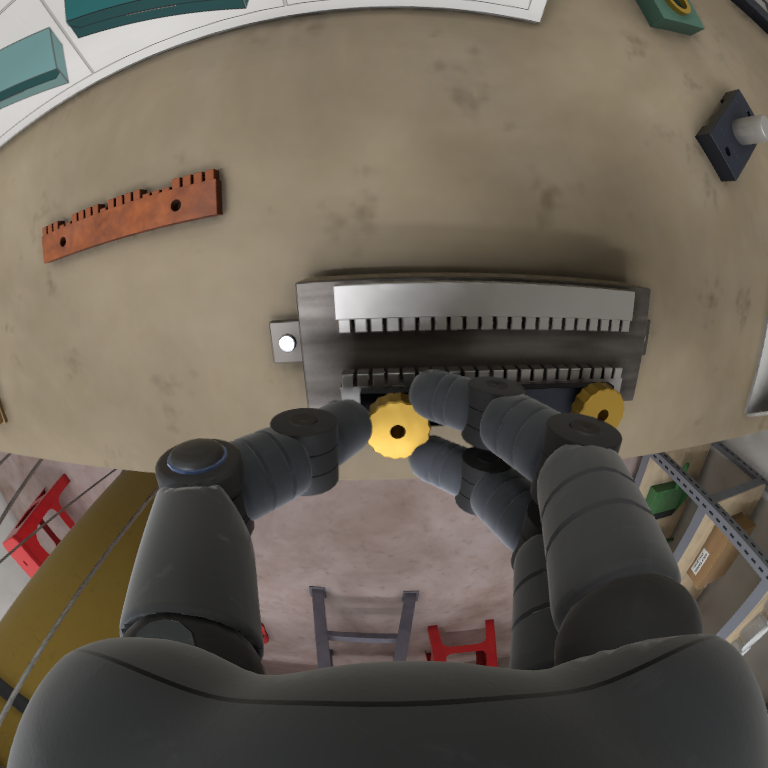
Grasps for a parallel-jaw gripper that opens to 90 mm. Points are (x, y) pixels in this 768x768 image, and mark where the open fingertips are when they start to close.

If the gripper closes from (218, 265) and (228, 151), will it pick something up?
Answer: No

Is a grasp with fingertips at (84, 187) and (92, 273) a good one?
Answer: Yes

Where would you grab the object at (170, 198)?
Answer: [[116, 183], [120, 255]]

